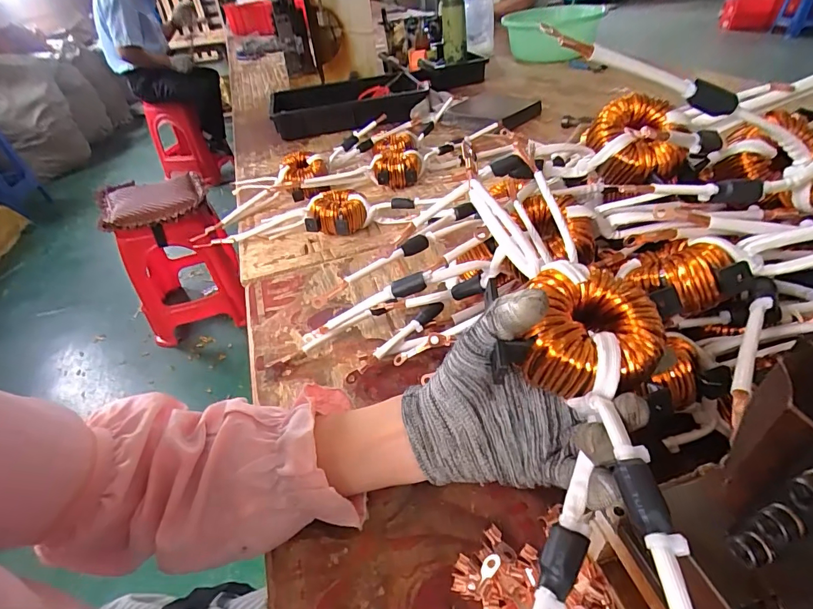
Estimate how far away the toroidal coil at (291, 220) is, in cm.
63.4
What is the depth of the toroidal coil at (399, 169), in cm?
74.7
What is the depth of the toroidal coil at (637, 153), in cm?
38.0
